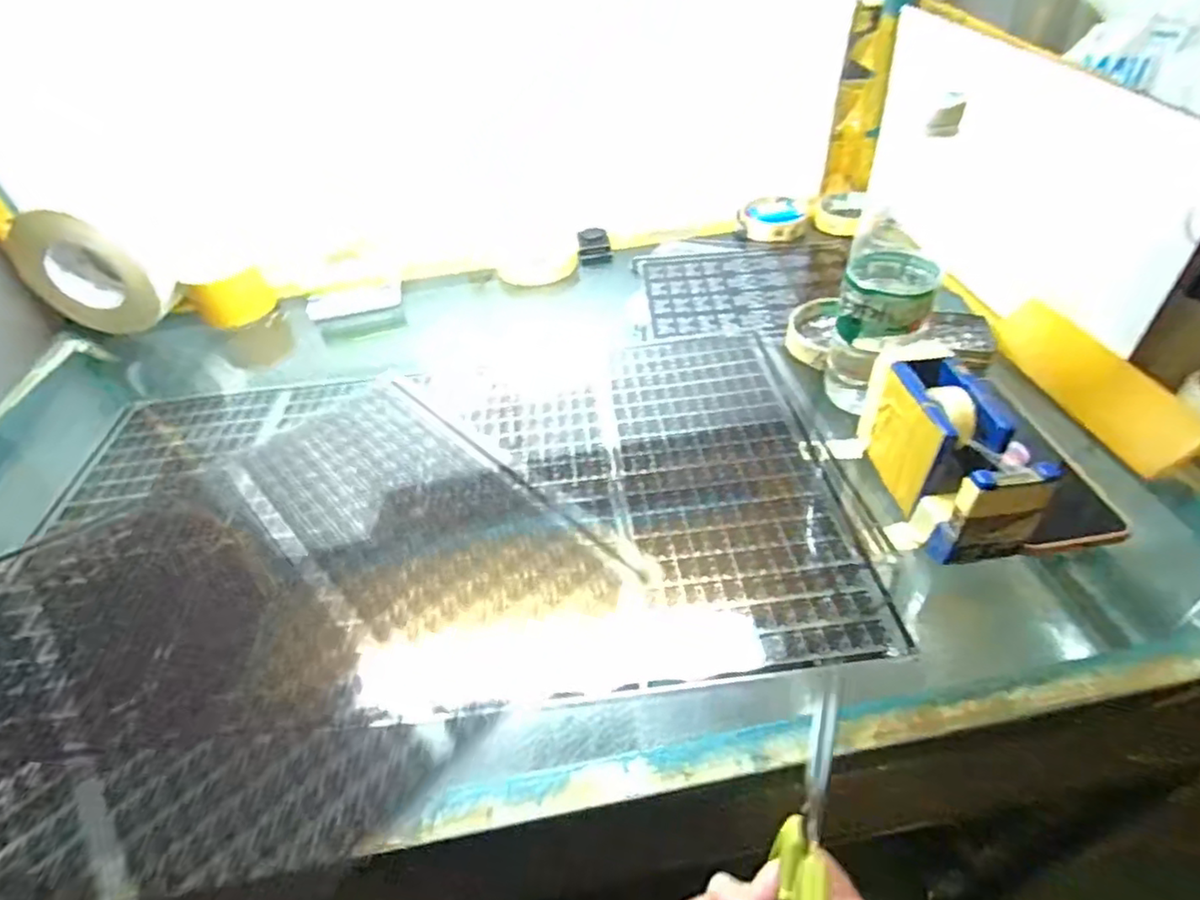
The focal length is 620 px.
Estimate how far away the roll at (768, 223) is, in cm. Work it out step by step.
Edges: (737, 219), (808, 217)
Actual size ≈ 8.8 cm
Apparent size = sqrt((808 - 737)^2 + (219 - 217)^2) = 71 px
Depth = focal length * actual size / apparent size = 620 * 8.8 / 71 = 76.8 cm
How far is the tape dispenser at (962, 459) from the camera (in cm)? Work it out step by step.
Edges: (874, 376), (1026, 545)
Actual size ≈ 15.0 cm
Apparent size = sqrt((1026 - 874)^2 + (545 - 376)^2) = 227 px
Depth = focal length * actual size / apparent size = 620 * 15.0 / 227 = 41.0 cm
